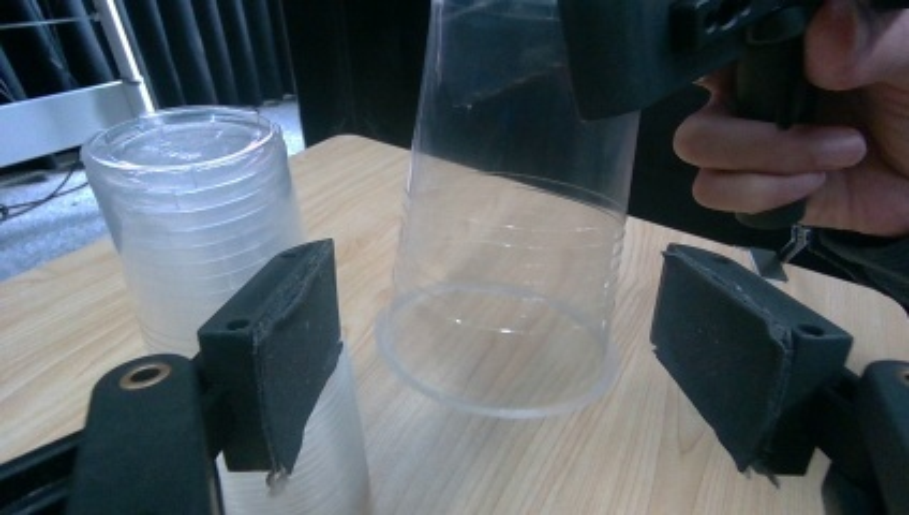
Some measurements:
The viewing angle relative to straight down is 54°.
